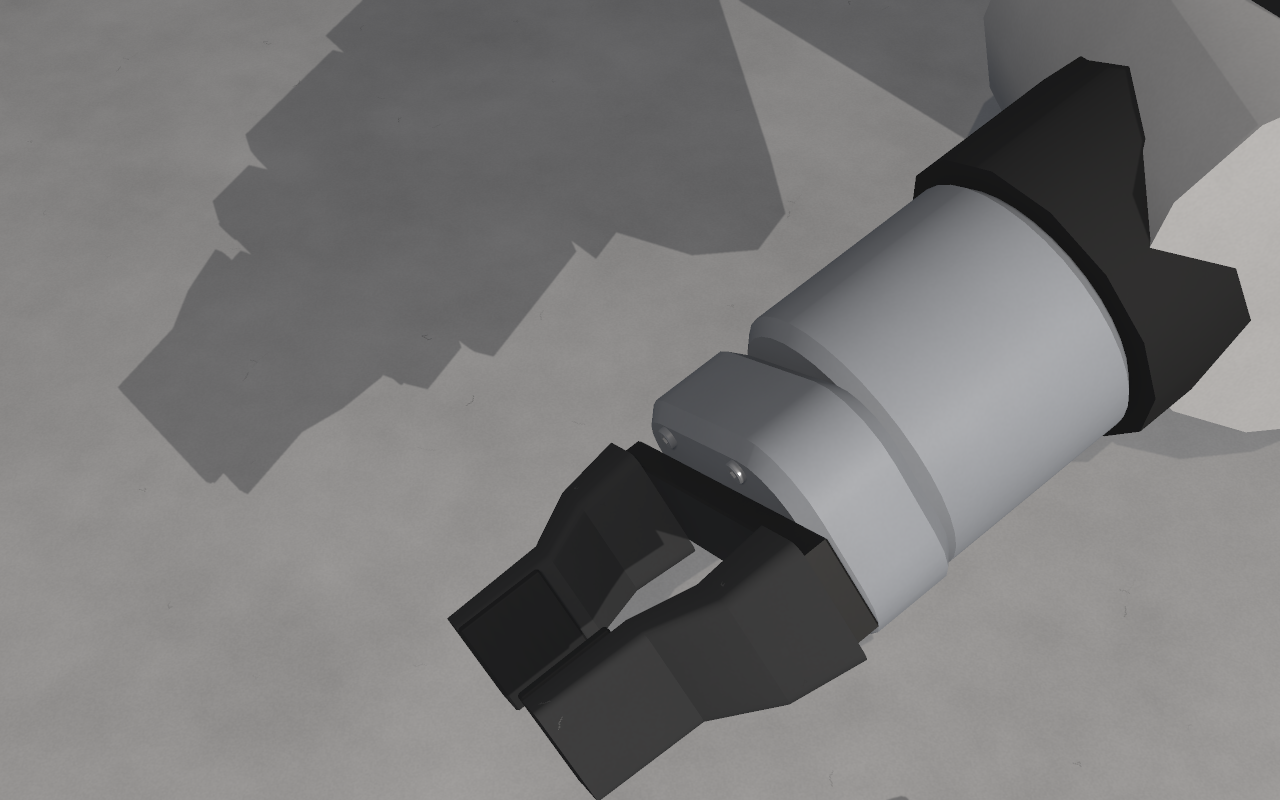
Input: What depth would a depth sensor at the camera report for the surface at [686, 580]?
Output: 485mm
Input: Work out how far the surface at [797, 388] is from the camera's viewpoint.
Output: 320mm
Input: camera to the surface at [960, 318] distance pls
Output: 322mm
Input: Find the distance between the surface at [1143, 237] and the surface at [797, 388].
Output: 75mm
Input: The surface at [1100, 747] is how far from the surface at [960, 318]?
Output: 173mm
